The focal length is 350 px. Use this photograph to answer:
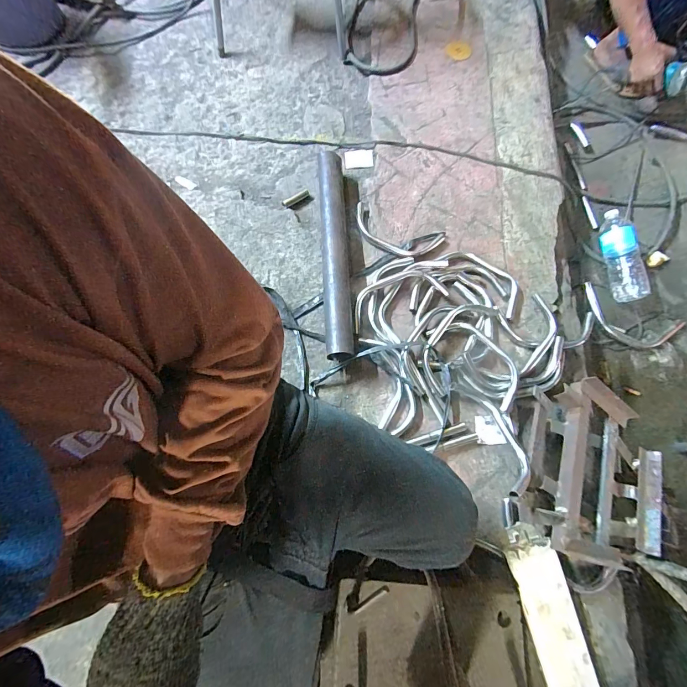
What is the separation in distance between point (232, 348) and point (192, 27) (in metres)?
1.37

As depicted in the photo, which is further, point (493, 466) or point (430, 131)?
point (430, 131)

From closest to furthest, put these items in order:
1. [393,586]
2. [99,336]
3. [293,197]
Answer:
1. [99,336]
2. [393,586]
3. [293,197]

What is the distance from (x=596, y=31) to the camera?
48.71 inches

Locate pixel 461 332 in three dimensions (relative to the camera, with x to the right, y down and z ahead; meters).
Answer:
(0.263, -0.025, 0.777)

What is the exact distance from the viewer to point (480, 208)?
875 millimetres

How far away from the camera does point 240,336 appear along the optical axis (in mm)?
287

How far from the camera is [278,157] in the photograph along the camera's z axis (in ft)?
3.11

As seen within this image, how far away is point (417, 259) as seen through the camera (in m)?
0.82

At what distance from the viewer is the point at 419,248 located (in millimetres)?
835

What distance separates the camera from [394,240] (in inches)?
33.66

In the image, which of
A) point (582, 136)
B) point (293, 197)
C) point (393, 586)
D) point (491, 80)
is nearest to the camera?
point (393, 586)

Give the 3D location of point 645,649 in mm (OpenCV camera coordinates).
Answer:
(647, 655, 745)

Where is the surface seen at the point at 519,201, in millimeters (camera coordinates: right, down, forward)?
(446, -360, 882)

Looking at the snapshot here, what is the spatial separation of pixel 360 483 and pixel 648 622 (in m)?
0.83

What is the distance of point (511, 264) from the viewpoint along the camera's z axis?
2.731 ft

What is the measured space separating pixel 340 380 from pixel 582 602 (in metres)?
0.61

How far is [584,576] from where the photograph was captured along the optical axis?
0.63m

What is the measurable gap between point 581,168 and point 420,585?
4.079ft

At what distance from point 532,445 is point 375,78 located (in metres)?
1.06

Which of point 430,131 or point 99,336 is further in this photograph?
point 430,131

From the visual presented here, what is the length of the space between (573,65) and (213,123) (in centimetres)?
128.7

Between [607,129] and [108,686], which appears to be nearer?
[108,686]
